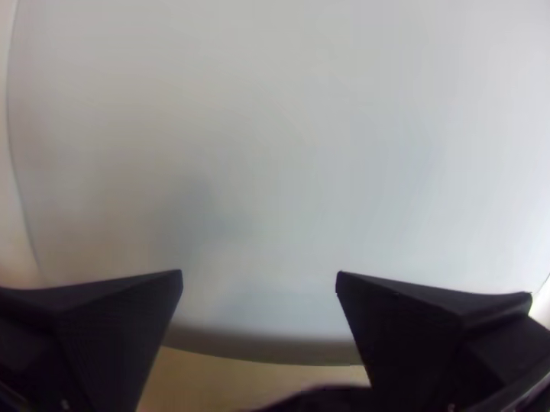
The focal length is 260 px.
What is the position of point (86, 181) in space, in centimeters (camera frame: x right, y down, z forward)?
(-37.8, -5.3, 43.2)

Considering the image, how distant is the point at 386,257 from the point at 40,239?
34.32 inches

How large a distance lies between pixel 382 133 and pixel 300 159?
0.147 meters

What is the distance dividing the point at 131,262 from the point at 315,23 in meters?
0.586

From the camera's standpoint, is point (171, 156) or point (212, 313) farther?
point (212, 313)

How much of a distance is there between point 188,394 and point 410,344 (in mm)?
484

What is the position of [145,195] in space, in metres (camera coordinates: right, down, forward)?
(-0.239, -0.020, 0.447)

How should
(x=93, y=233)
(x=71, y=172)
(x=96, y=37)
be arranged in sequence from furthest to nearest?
1. (x=93, y=233)
2. (x=71, y=172)
3. (x=96, y=37)

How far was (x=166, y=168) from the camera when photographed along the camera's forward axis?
1.397 feet

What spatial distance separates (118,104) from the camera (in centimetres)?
37.4

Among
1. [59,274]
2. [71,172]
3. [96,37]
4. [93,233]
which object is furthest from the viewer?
[59,274]

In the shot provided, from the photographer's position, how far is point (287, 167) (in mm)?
430

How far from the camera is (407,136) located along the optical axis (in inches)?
15.98

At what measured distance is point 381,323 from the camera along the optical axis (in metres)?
0.073

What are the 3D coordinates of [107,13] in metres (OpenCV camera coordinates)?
(-0.286, -0.345, 0.297)

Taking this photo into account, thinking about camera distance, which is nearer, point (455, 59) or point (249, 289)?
point (455, 59)

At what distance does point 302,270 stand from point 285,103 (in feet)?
1.054

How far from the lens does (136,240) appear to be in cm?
48.9

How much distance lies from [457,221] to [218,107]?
1.750ft

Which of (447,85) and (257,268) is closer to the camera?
(447,85)

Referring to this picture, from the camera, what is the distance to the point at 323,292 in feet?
1.800

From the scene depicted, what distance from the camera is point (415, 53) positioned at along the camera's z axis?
1.119ft

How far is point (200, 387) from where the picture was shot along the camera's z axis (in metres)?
0.394
